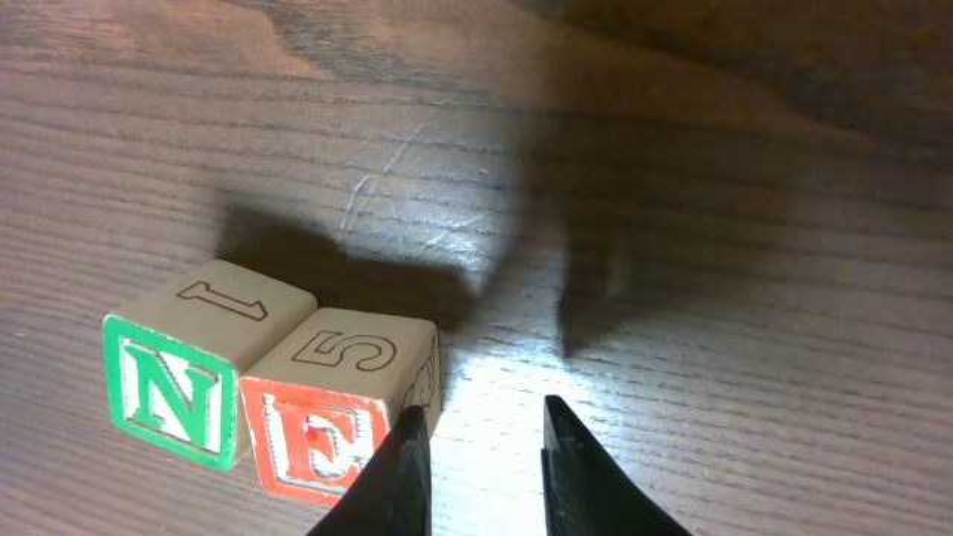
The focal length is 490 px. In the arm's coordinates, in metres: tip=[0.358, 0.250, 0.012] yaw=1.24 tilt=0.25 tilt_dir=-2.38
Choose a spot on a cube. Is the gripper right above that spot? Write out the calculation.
Cube: at (186, 337)
Spot straight below the gripper: (491, 387)
Gap right in the picture: about -0.054 m
Gap up in the picture: about 0.022 m
Picture right, in the arm's axes = (cos(yaw), sin(yaw)) = (cos(1.24), sin(1.24)) = (0.325, 0.946)
Picture up, in the arm's axes = (-sin(yaw), cos(yaw)) = (-0.946, 0.325)
Move = gap right * picture right + gap up * picture up = -0.054 * (0.325, 0.946) + 0.022 * (-0.946, 0.325) = (-0.038, -0.044) m
New position = tip + move = (0.358, 0.250) + (-0.038, -0.044) = (0.320, 0.206) m
Length of the move = sqrt((-0.038)^2 + (-0.044)^2) = 0.058 m
Lined up (within 0.02 m)? 0.058 >= 0.02, so no
